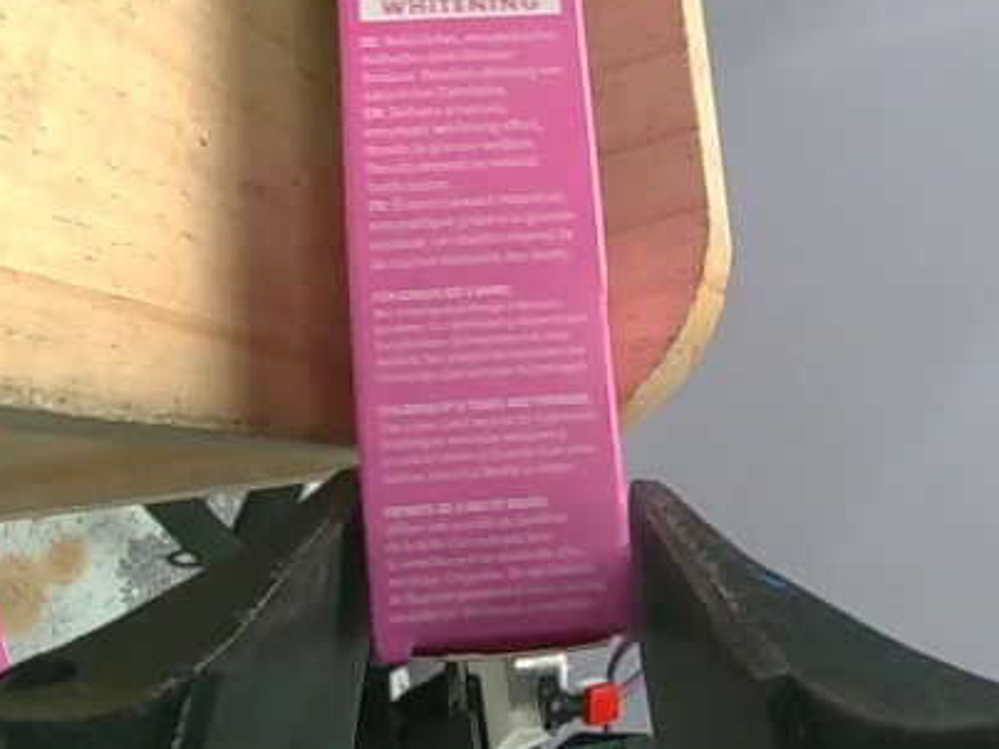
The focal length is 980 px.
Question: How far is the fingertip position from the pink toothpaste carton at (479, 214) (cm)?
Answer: Roughly 4.7 cm.

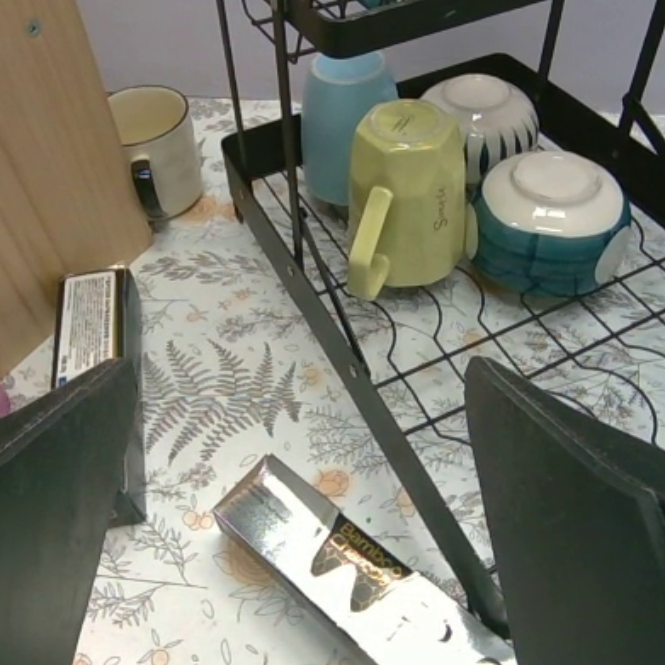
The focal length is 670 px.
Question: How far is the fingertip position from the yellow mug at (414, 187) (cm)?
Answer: Roughly 28.8 cm.

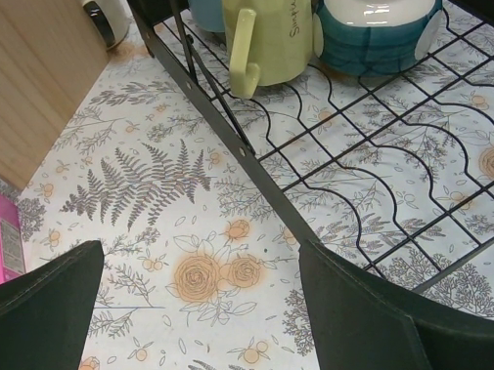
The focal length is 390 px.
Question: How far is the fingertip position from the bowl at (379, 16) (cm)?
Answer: Roughly 28.6 cm.

